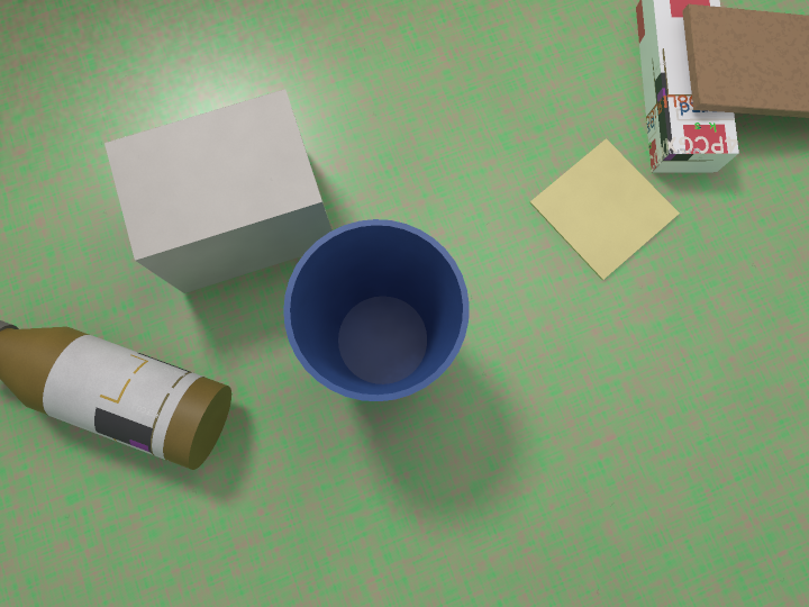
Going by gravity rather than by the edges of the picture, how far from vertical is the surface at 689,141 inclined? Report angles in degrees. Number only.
90
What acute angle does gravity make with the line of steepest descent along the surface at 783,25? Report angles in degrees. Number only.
82
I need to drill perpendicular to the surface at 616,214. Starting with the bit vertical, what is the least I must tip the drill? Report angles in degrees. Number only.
0
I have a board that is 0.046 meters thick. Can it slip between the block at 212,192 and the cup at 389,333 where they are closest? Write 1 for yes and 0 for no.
0
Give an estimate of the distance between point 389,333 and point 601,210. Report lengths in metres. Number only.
0.159
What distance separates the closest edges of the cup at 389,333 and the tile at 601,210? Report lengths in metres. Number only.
0.099
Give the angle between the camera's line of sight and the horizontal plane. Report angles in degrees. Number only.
78
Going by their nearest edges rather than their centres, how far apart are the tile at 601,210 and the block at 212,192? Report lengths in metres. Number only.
0.128
